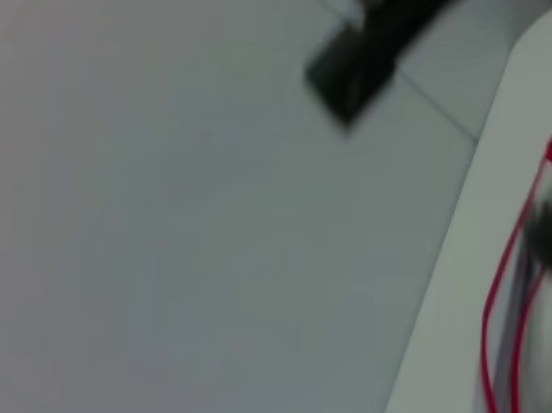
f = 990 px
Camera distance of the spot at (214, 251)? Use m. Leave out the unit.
0.524
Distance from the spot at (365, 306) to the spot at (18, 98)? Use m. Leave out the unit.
0.245
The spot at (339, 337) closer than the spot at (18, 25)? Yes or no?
No
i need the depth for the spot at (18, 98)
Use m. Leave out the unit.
0.464
